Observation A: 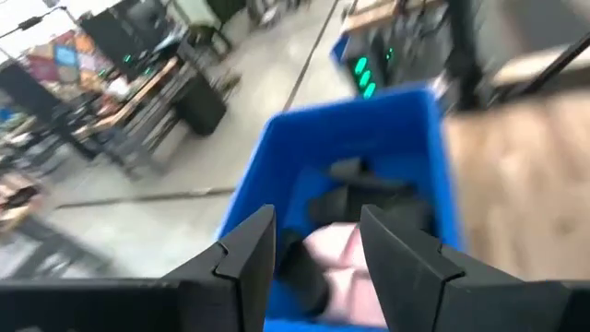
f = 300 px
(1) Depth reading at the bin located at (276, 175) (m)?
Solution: 0.81 metres
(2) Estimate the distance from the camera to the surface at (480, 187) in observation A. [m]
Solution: 0.67 metres
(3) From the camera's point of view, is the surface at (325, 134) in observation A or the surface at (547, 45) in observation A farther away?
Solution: The surface at (547, 45) in observation A
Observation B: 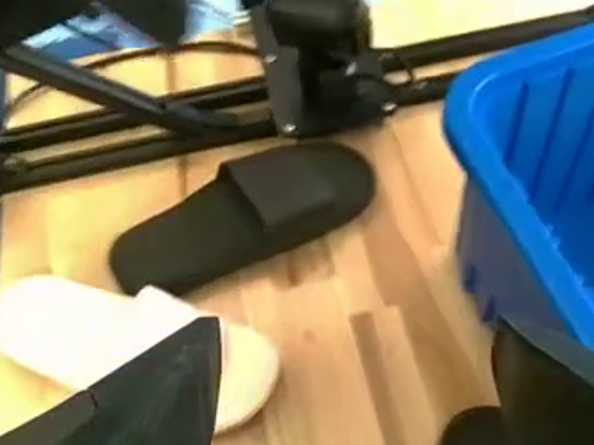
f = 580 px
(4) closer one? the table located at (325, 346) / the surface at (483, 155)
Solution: The surface at (483, 155)
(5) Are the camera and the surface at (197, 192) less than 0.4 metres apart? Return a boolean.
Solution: False
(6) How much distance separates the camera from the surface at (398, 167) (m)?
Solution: 0.58 metres
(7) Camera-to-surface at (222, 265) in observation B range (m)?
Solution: 0.51 metres
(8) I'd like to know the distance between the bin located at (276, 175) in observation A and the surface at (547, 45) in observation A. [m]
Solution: 2.48 metres
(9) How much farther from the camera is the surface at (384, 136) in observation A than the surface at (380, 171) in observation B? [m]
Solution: 0.23 metres
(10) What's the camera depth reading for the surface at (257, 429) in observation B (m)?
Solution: 0.45 metres
